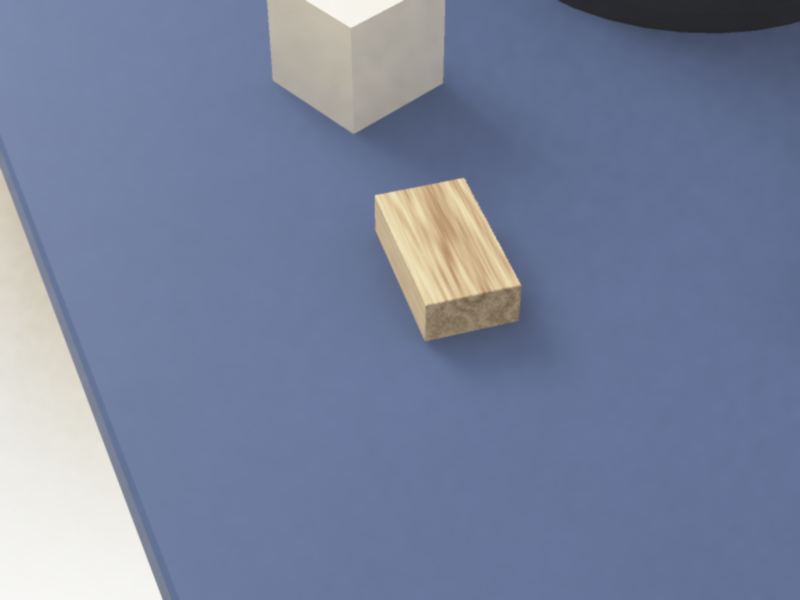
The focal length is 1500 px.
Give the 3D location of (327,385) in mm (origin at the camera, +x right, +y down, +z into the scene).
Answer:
(-25, 29, 516)

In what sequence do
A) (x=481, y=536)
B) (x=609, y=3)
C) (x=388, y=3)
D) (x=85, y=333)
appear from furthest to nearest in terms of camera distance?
(x=609, y=3) > (x=388, y=3) > (x=85, y=333) > (x=481, y=536)

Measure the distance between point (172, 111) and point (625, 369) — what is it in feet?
0.753

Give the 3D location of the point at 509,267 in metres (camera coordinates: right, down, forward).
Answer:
(0.039, -0.012, 0.533)

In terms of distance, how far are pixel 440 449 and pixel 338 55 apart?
18.3cm

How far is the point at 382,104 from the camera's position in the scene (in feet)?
2.039

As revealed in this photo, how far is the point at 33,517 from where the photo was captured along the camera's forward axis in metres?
1.609

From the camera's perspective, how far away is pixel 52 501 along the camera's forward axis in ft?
5.331

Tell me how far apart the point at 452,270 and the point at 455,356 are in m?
0.031

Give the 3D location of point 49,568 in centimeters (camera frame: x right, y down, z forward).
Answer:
(-36.6, 28.0, 156.1)

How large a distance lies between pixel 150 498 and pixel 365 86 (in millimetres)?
208

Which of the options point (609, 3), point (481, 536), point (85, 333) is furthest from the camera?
point (609, 3)

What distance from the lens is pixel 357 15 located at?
0.588 meters

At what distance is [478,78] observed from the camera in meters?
0.646

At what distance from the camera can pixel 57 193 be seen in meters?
0.590

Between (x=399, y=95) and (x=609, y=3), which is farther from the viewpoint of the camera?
(x=609, y=3)

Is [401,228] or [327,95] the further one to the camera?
[327,95]

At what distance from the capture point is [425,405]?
50.9cm

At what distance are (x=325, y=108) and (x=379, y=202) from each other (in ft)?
0.271

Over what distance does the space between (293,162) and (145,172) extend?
59 millimetres

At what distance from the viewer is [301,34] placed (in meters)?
0.611

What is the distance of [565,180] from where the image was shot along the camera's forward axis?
596mm
